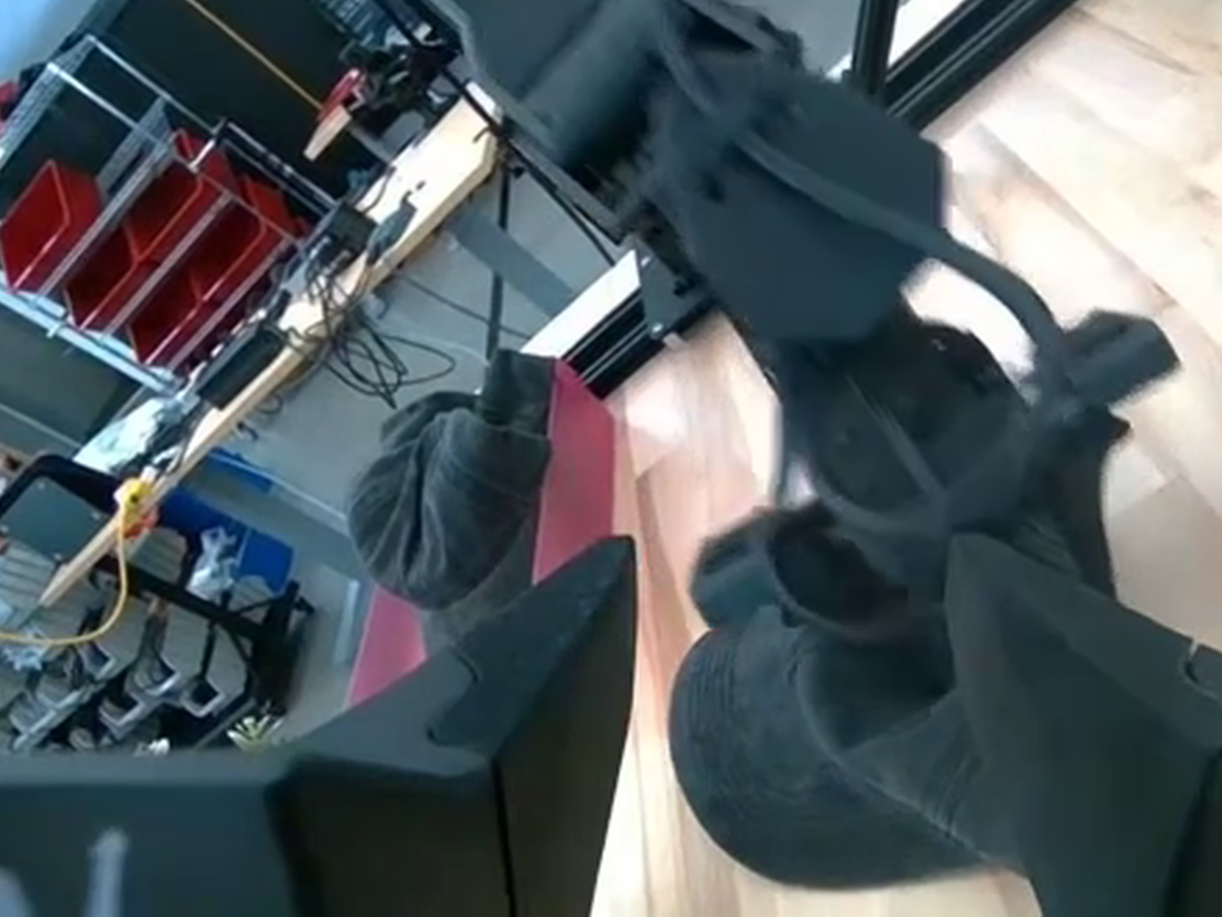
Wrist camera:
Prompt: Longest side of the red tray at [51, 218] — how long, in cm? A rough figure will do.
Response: It's 62cm long.

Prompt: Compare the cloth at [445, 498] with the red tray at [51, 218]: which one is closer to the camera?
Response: Looks like the cloth.

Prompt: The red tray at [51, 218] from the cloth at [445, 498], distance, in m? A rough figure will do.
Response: Estimated: 4.96m.

